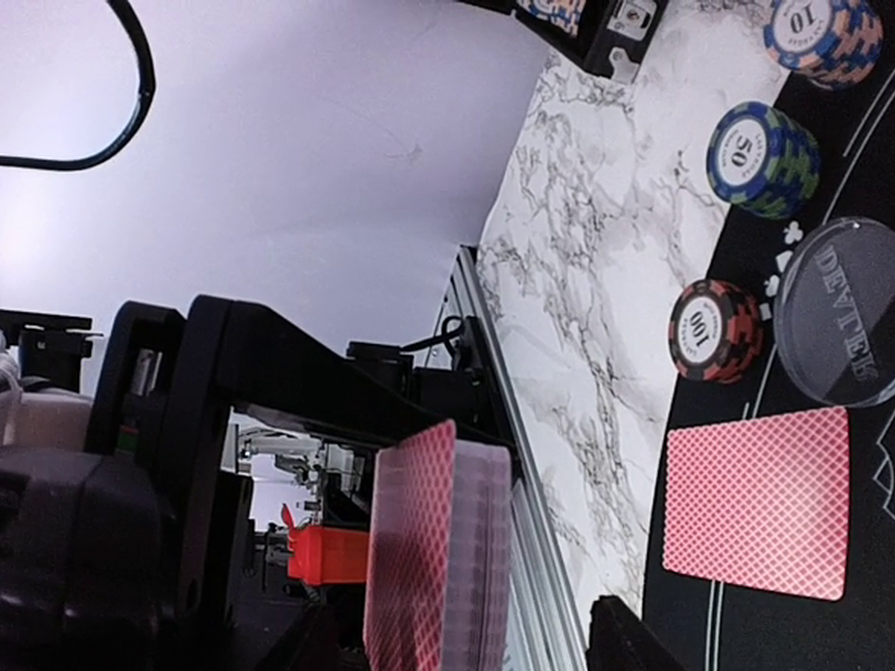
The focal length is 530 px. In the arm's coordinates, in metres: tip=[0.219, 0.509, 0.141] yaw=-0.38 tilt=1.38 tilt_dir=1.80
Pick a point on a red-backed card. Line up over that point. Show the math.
Red-backed card: pixel (757, 502)
Where the gripper would land: (465, 627)
Offset right in the image: about -0.028 m (as if seen from straight overhead; perspective puts the point's pixel right of the landing spot)
Offset up in the image: about 0.033 m
Image right, in the arm's axes = (cos(yaw), sin(yaw)) = (cos(-0.38), sin(-0.38)) = (0.929, -0.371)
Image up, in the arm's axes = (-sin(yaw), cos(yaw)) = (0.371, 0.929)
Move = offset right * image right + offset up * image up = -0.028 * (0.929, -0.371) + 0.033 * (0.371, 0.929) = (-0.014, 0.041) m
Target = tip + move = (0.219, 0.509) + (-0.014, 0.041) = (0.205, 0.550) m
Distance to move = sqrt((-0.014)^2 + 0.041^2) = 0.043 m
Lined up before moving (within 0.02 m)? 0.043 >= 0.02, so no
